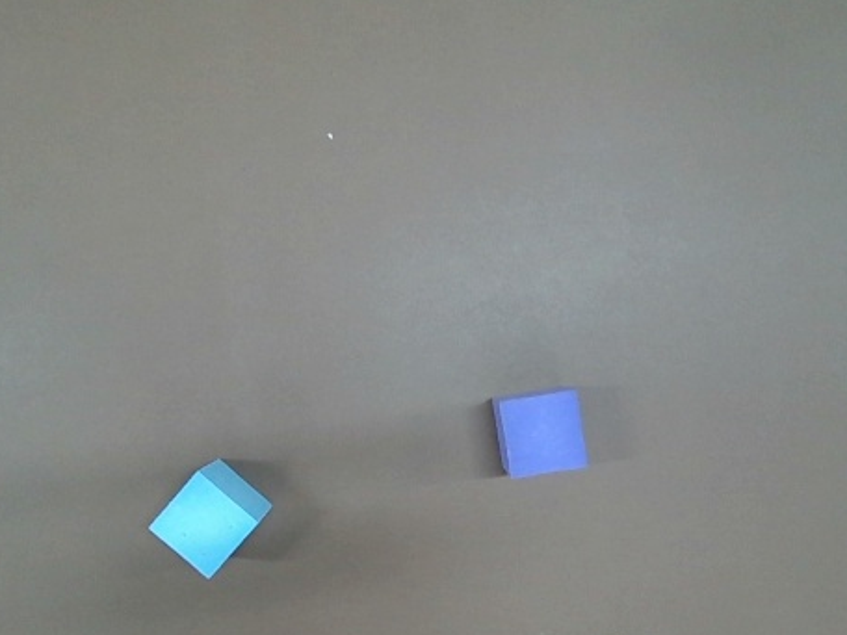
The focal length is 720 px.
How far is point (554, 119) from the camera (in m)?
0.59
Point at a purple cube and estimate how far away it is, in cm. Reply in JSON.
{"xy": [539, 426], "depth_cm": 53.8}
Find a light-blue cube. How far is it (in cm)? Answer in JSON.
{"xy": [218, 509], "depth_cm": 54.3}
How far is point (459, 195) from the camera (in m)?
0.59
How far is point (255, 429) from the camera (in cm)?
60.1
